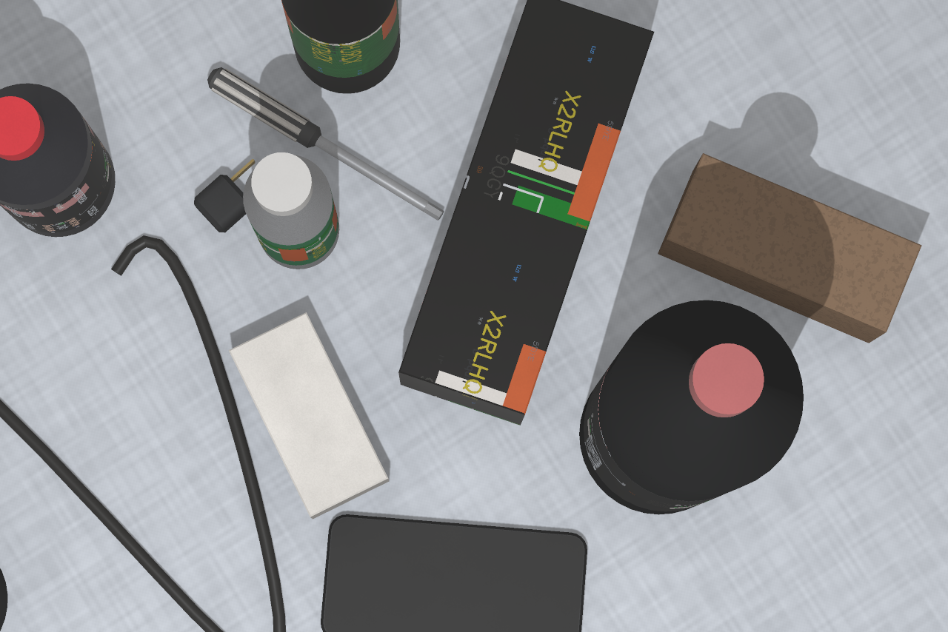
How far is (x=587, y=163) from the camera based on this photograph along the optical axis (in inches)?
48.42

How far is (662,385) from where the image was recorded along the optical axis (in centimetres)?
101.4

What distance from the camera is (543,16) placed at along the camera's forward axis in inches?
48.81

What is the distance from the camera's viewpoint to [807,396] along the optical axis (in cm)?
128.6

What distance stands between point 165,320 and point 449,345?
0.17 meters

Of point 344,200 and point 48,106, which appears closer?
point 48,106

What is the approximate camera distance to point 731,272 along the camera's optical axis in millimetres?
1258

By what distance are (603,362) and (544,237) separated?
0.10m

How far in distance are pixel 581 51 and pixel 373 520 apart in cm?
27.8

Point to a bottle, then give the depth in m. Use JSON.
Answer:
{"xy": [51, 163], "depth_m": 1.176}

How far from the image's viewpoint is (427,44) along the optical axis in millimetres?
1308

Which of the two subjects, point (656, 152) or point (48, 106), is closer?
point (48, 106)

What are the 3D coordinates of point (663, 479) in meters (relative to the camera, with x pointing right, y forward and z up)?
(0.086, 1.045, -0.074)

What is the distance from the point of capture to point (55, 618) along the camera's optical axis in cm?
126.5

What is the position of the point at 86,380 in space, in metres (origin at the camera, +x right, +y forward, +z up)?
(-0.214, 1.281, -0.035)

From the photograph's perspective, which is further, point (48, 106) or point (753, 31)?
point (753, 31)

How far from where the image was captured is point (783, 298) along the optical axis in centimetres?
126.8

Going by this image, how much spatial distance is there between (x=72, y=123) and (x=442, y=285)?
209 millimetres
